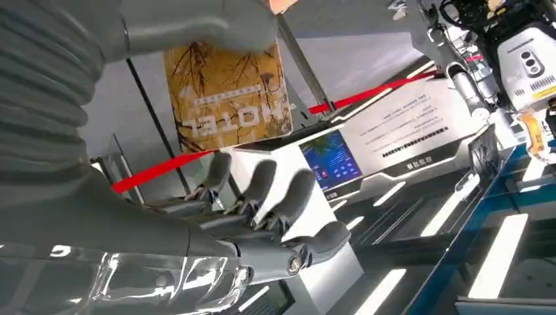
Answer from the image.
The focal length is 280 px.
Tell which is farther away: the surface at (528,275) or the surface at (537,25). surface at (528,275)
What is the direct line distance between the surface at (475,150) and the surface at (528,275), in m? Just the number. 2.30
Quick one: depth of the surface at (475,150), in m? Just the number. 4.19
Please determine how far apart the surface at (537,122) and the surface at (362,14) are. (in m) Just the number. 2.07
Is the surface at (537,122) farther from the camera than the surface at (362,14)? no
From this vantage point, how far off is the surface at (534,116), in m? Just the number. 1.43
